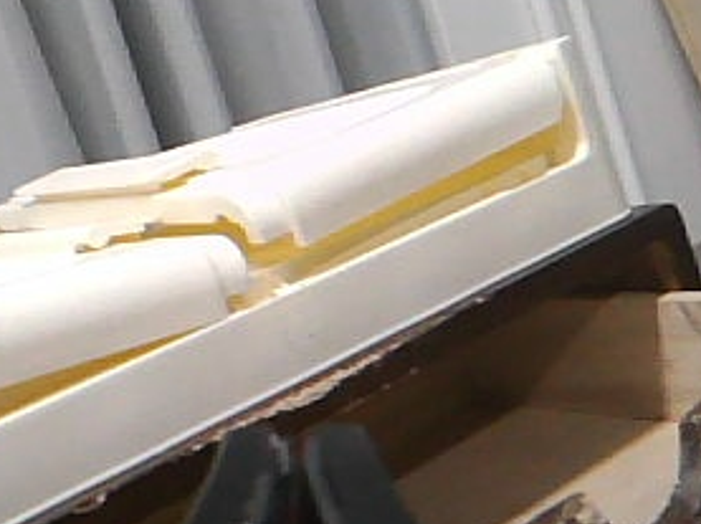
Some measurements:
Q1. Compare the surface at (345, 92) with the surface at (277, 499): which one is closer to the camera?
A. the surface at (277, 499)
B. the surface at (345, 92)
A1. A. the surface at (277, 499)

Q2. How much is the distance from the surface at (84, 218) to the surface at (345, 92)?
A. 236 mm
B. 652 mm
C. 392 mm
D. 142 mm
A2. B. 652 mm

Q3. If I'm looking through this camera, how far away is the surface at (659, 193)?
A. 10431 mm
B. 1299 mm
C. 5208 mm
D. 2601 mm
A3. B. 1299 mm

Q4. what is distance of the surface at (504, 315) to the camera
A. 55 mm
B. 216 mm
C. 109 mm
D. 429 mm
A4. D. 429 mm

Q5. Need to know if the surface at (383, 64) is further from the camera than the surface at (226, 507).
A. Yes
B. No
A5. A. Yes

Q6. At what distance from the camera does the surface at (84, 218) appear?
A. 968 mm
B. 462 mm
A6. B. 462 mm

